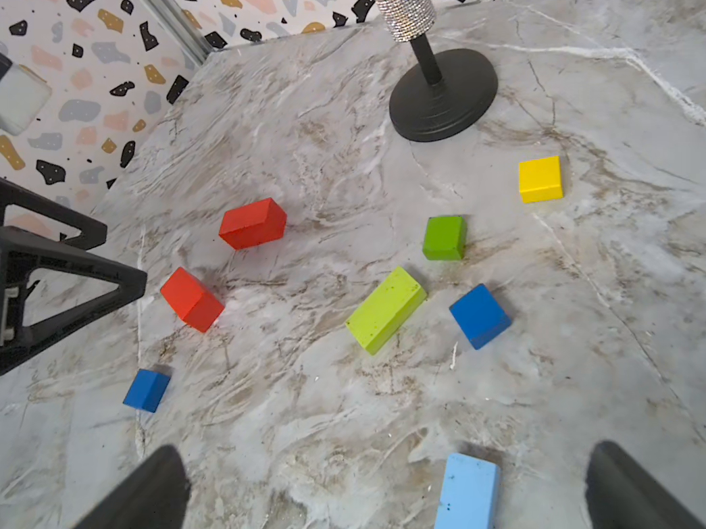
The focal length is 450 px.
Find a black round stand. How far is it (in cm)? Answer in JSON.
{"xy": [444, 94], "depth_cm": 44.7}
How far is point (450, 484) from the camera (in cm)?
25.7
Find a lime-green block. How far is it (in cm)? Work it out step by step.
Position in the image: (394, 300)
Opposite edges: (357, 340), (413, 279)
Size in the image = √((413 - 357)² + (340 - 279)²) = 83 px
Real size ≈ 6.0 cm
Depth = focal length · real size / size in the image = 450 · 6.0 / 83 = 32.5 cm
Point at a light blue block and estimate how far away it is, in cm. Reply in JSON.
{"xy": [462, 527], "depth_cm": 24.2}
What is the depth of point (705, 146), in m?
0.32
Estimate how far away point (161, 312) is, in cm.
48.0
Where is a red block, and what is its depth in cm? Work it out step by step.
Position in the image: (250, 223)
Opposite edges: (220, 235), (285, 214)
Size in the image = √((285 - 220)² + (235 - 214)²) = 68 px
Real size ≈ 6.9 cm
Depth = focal length · real size / size in the image = 450 · 6.9 / 68 = 45.7 cm
